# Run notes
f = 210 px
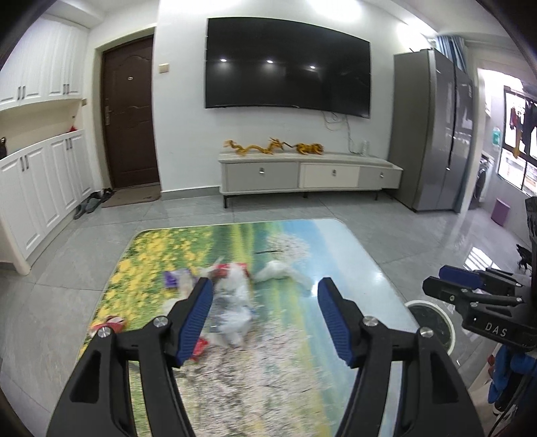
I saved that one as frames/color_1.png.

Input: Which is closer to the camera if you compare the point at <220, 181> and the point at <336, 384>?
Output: The point at <336, 384> sits closer.
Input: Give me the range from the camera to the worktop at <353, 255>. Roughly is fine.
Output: Somewhere near 43cm.
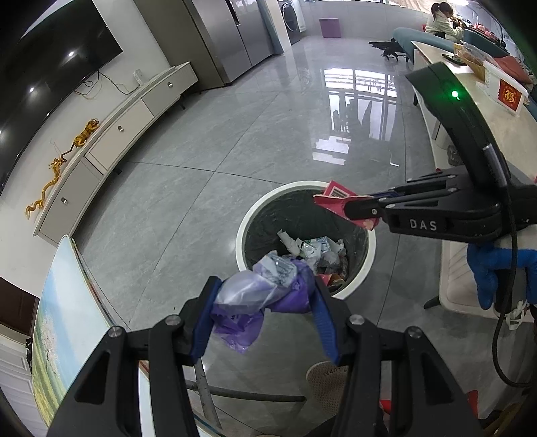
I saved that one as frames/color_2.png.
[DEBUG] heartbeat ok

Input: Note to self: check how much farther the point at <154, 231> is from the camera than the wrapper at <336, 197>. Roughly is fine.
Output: Approximately 65cm.
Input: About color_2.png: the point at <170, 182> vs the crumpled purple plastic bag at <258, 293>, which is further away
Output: The point at <170, 182> is further away.
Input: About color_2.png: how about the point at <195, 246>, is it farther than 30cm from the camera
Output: yes
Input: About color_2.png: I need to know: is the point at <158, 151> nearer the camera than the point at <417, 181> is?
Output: no
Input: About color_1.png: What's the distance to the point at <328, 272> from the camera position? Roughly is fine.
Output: Somewhere near 39cm.
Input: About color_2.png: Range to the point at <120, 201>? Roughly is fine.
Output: 109cm, roughly.
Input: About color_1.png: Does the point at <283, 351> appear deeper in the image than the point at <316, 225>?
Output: no
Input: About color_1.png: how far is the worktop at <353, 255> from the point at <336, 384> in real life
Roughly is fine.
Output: Around 29cm, point to point.
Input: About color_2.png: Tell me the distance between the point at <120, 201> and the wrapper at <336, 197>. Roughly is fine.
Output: Just about 135cm.
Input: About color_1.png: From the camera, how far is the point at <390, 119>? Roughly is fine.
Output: 177cm.
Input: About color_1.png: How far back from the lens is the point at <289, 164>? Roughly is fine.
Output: Roughly 159cm from the viewpoint.
